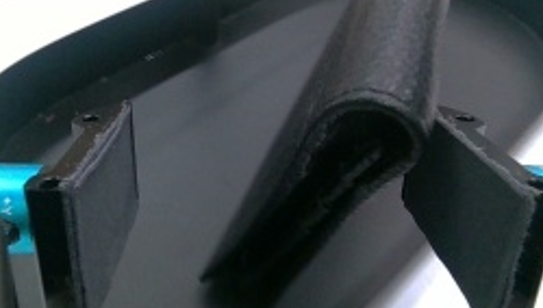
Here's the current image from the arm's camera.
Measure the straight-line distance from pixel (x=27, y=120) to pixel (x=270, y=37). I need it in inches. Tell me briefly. Straight-line distance, pixel (x=27, y=120) to pixel (x=270, y=37): 5 inches.
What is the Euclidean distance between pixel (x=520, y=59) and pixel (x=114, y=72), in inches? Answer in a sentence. Measured point to point, pixel (x=520, y=59) and pixel (x=114, y=72) are 8 inches apart.
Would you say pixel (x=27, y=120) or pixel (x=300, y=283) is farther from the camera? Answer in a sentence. Ranking pixel (x=27, y=120) and pixel (x=300, y=283) by depth, the farther comes out as pixel (x=27, y=120).
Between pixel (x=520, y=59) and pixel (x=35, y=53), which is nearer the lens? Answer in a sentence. Out of pixel (x=35, y=53) and pixel (x=520, y=59), closest to the camera is pixel (x=35, y=53).
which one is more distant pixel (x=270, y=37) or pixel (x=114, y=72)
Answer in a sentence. Between pixel (x=114, y=72) and pixel (x=270, y=37), the one that lies farther from the camera is pixel (x=270, y=37).
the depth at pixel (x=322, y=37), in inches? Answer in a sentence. From the lens, pixel (x=322, y=37) is about 10 inches away.
